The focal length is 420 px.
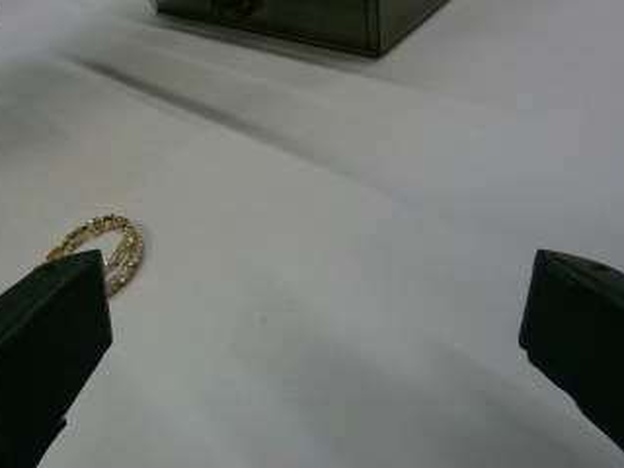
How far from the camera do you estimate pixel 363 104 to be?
0.719 feet

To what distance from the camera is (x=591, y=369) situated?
7.8 cm

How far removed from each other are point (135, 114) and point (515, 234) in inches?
8.55

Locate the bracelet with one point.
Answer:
[104, 244]

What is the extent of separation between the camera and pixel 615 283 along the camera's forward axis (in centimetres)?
7.6

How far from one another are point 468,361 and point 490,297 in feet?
0.078

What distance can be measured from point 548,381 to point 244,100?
7.72 inches

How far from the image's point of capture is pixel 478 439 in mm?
114

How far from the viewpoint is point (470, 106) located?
0.671ft

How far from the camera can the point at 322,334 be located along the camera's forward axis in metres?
0.140

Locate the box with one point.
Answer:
(320, 18)

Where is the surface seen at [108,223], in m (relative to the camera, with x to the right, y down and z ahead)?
(-0.094, -0.005, 0.188)

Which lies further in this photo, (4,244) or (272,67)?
(272,67)

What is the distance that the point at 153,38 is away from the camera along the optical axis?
0.324 meters

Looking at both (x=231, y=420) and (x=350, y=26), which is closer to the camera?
(x=231, y=420)

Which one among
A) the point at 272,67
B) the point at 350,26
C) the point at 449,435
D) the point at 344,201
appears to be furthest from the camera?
the point at 272,67

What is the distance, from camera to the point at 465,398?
12.1 cm

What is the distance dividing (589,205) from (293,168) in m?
0.114

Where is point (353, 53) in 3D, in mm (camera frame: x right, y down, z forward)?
(24, -106, 252)
